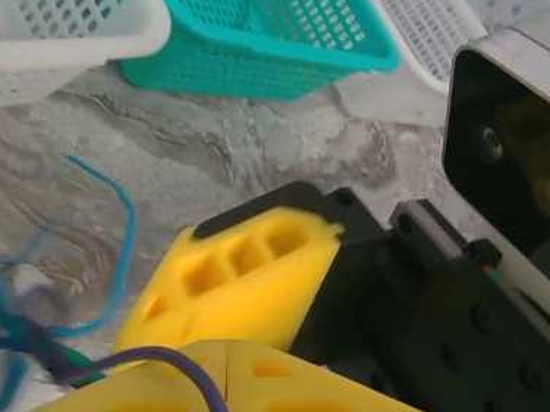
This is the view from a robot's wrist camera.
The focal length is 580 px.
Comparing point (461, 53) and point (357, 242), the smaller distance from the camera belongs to point (461, 53).
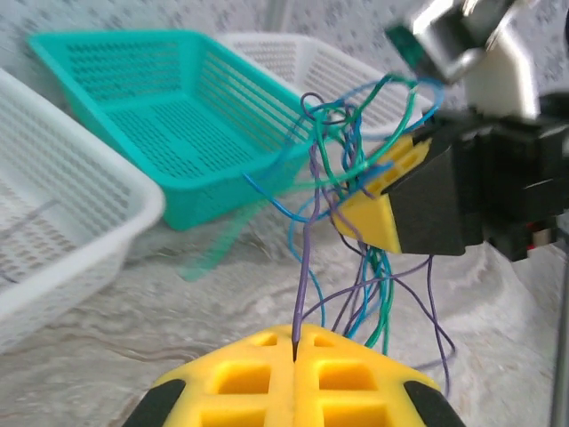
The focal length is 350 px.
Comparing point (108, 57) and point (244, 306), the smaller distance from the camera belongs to point (244, 306).
